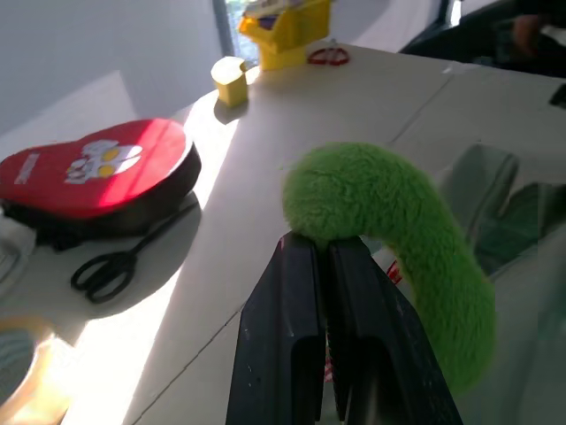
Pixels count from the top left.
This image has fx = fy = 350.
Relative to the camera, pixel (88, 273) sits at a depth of 374 millimeters.
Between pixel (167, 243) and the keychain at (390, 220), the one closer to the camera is the keychain at (390, 220).
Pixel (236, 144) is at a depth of 533 millimeters.
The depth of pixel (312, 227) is 85 millimeters.
